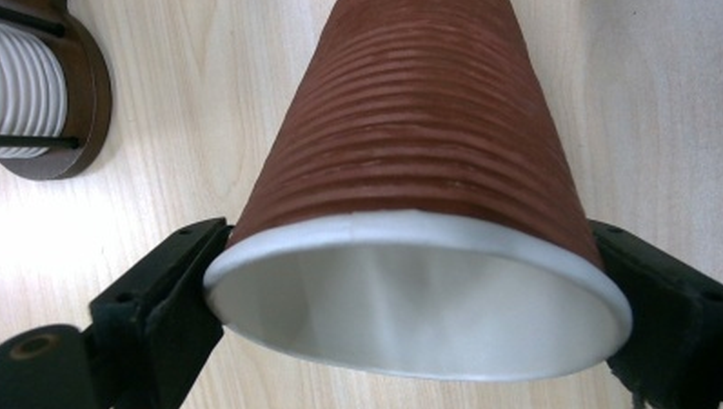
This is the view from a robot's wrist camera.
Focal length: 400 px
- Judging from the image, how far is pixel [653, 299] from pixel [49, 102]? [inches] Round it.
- approx. 11 inches
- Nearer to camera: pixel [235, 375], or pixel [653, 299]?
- pixel [653, 299]
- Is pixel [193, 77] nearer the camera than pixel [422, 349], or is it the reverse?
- pixel [422, 349]
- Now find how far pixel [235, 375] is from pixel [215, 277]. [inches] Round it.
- approx. 8 inches
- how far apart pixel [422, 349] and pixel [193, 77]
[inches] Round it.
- approx. 8 inches
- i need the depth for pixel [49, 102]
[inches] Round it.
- approx. 9 inches
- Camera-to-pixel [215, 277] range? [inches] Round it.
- approx. 3 inches
